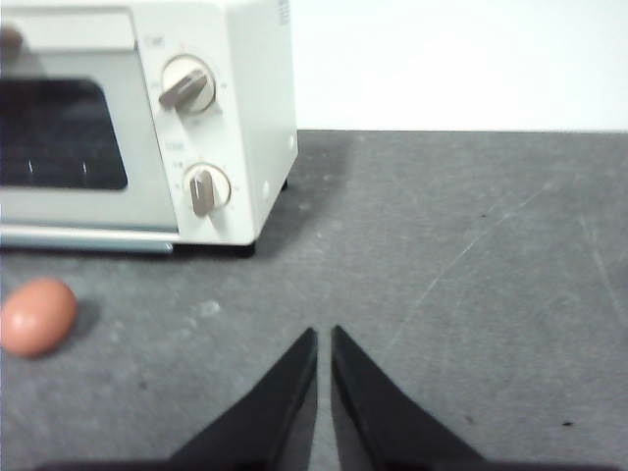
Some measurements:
How big is the gap between the gripper tips and the egg? Tell me briefly.
The gap between the jaw tips and the egg is about 25.1 cm.
